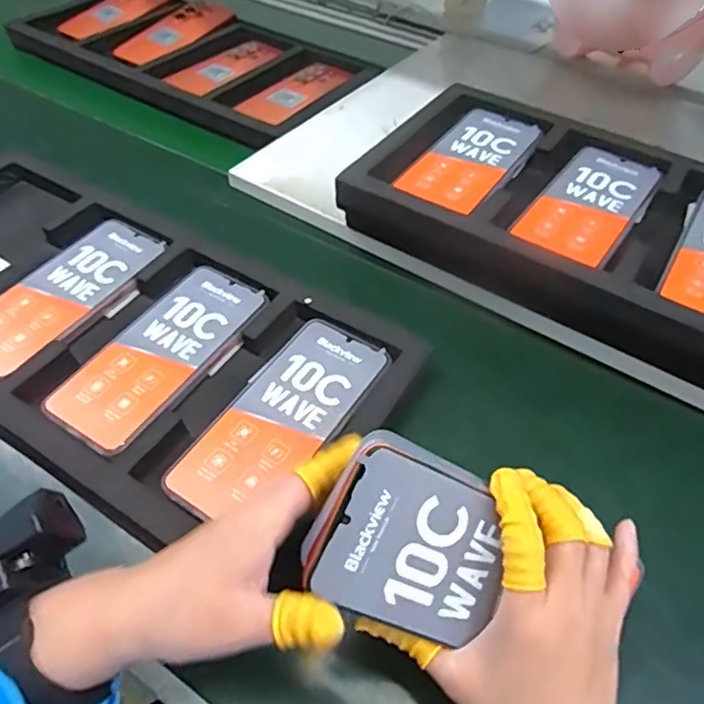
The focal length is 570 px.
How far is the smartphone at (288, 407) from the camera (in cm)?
40.5
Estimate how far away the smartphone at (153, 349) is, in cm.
44.3
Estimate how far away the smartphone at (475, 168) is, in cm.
52.9
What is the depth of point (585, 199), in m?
0.487
